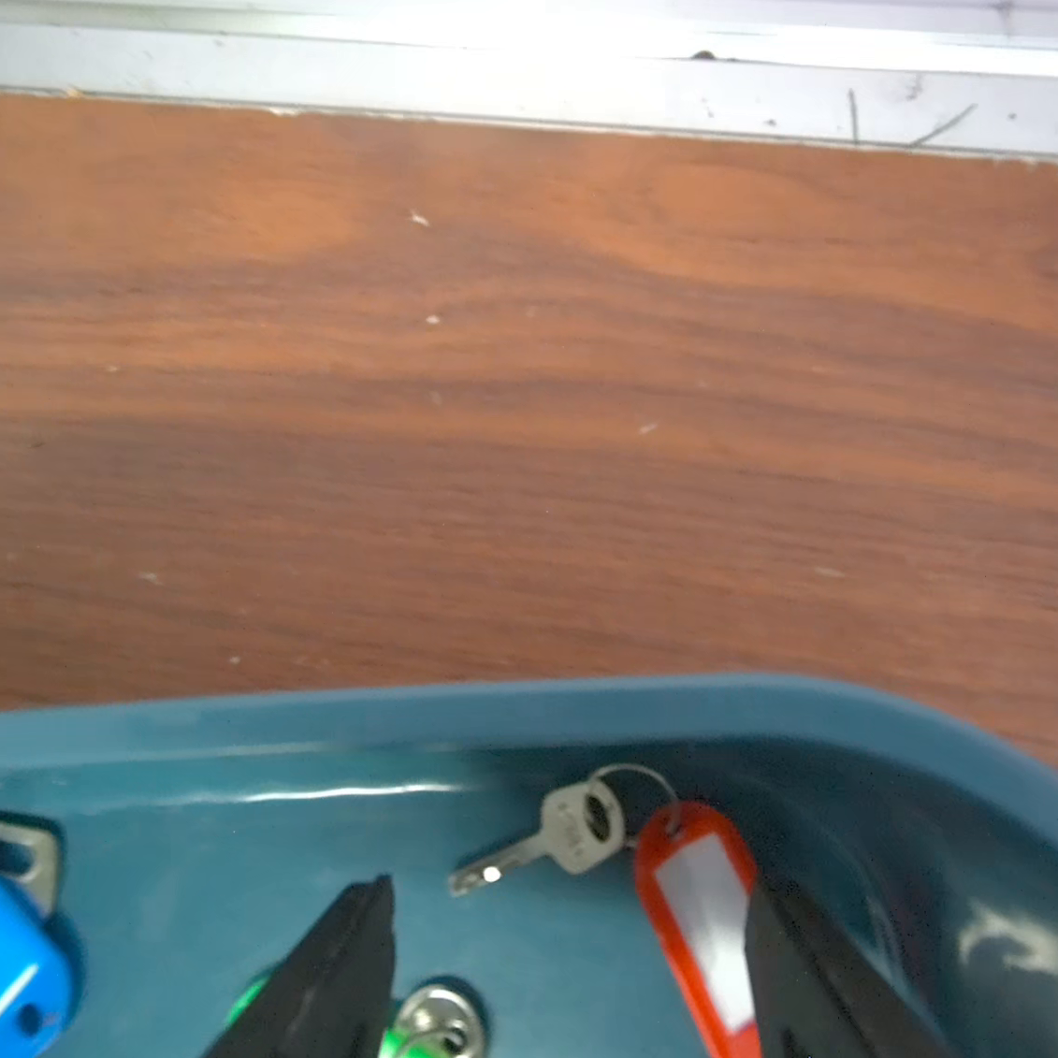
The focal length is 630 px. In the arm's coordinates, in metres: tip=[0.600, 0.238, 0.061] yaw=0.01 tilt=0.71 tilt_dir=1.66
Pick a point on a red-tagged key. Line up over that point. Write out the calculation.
Red-tagged key: pixel (693, 865)
Spot straight below the gripper: (552, 876)
Error right in the image ≈ 0.026 m
Error up in the image ≈ 0.004 m
Image right, in the arm's axes = (cos(yaw), sin(yaw)) = (cos(0.01), sin(0.01)) = (1.000, 0.010)
Image up, in the arm's axes = (-sin(yaw), cos(yaw)) = (-0.010, 1.000)
Move = error right * image right + error up * image up = 0.026 * (1.000, 0.010) + 0.004 * (-0.010, 1.000) = (0.026, 0.004) m
New position = tip + move = (0.600, 0.238) + (0.026, 0.004) = (0.626, 0.242) m
Distance to move = sqrt(0.026^2 + 0.004^2) = 0.026 m
Lined up before the move (within 0.02 m)? 0.026 >= 0.02, so no
